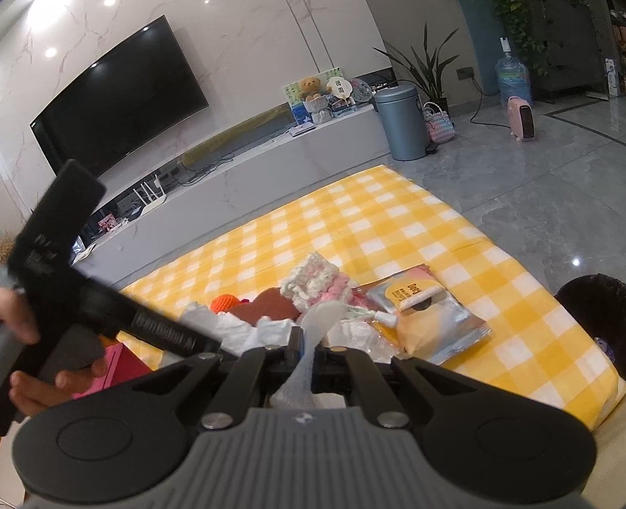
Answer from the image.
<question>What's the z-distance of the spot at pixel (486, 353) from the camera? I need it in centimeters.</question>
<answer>21.9 cm.</answer>
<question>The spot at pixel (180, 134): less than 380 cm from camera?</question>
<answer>Yes.</answer>
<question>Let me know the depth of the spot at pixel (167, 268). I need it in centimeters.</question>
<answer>60.1 cm.</answer>
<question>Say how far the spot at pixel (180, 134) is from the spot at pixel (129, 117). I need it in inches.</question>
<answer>14.6 in.</answer>
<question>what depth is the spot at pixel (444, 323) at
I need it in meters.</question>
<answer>0.220 m.</answer>
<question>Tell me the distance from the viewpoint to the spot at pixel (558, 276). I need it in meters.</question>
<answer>0.657 m.</answer>
